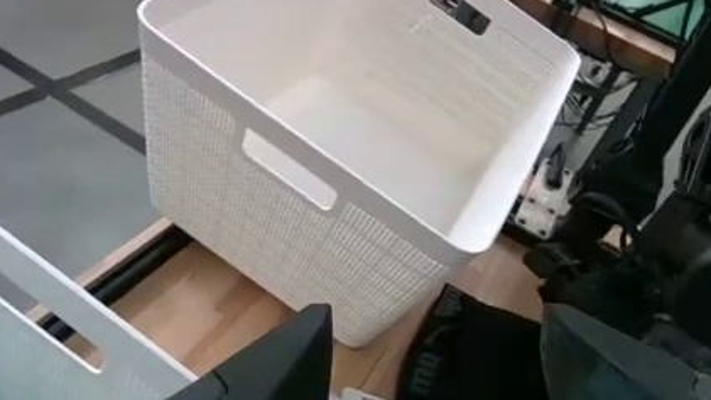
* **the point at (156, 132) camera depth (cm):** 47.4
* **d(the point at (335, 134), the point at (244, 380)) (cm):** 64.2
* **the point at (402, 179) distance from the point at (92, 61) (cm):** 206.0
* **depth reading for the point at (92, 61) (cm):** 232.1
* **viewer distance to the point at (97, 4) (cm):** 265.5
